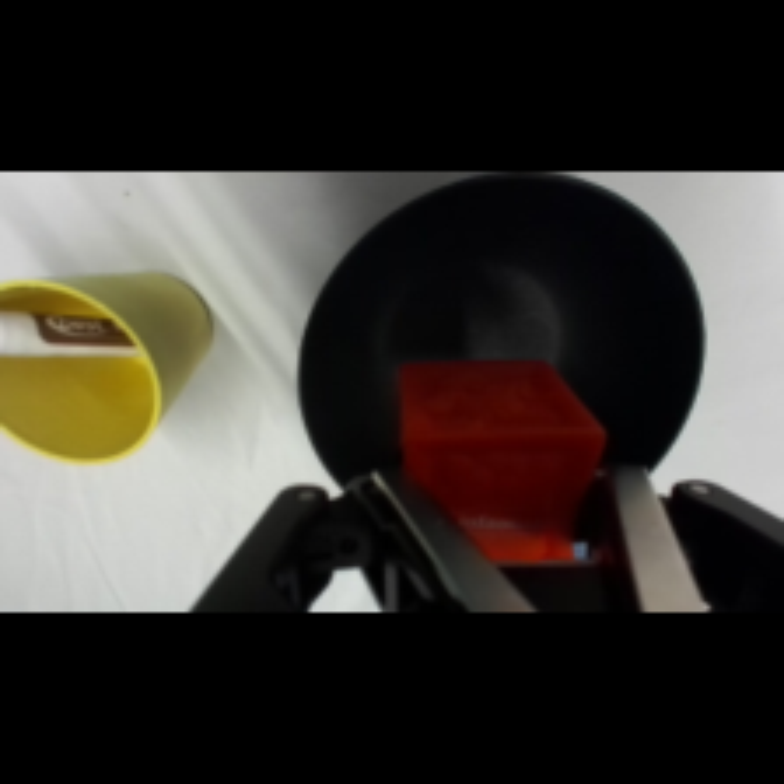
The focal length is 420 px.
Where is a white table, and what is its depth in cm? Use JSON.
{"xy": [211, 526], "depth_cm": 30.1}
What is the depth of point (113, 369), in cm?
24.3
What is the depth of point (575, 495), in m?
0.116
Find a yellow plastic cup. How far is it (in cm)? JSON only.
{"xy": [96, 369], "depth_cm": 23.7}
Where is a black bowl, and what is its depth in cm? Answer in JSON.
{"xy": [351, 334], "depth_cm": 21.8}
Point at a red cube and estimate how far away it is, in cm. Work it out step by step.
Pixel: (498, 439)
Endpoints: (404, 463), (596, 463)
Size in pixels = 596 - 404 = 192 px
Physical size ~ 5.1 cm
Depth = focal length * physical size / size in pixels = 420 * 5.1 / 192 = 11.2 cm
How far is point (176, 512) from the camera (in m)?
0.296
